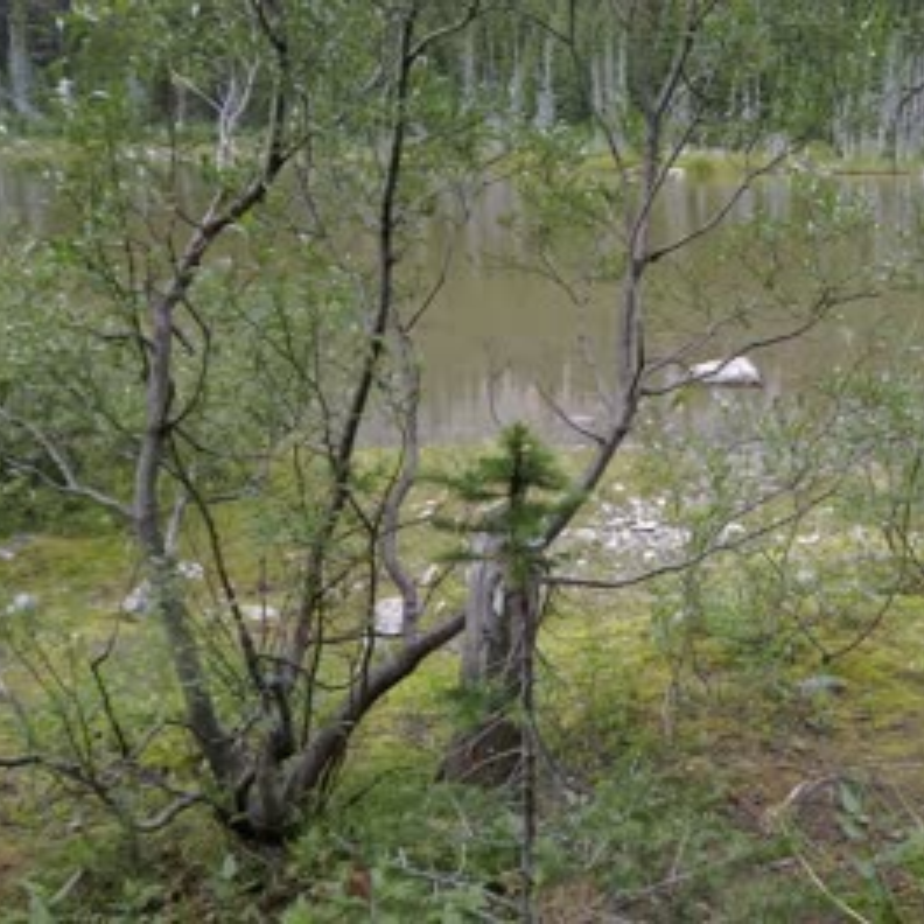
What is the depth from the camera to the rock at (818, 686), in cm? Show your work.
Opposite edges: (796, 684), (846, 684)
True size across the view ≈ 20.3 cm
Size in pixels = 846 - 796 = 50 px
Focal length ≈ 1250 px
Depth = focal length × true size / size in pixels = 1250 × 20.3 / 50 = 507.5 cm
